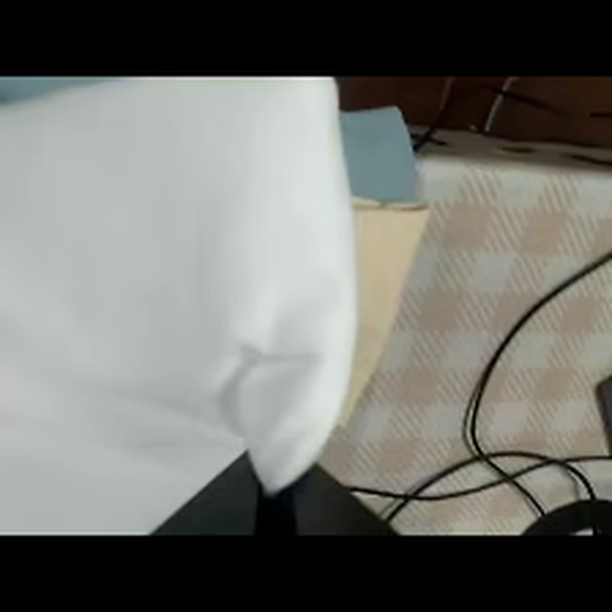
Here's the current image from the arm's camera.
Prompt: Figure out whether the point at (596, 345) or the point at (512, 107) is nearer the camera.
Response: the point at (596, 345)

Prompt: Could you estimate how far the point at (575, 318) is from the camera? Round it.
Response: 0.53 metres

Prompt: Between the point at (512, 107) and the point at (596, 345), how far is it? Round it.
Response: 0.61 metres

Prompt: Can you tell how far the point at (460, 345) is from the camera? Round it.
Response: 0.51 metres

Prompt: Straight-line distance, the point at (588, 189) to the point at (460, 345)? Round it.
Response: 0.15 metres

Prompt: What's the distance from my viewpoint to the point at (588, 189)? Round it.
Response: 0.48 metres

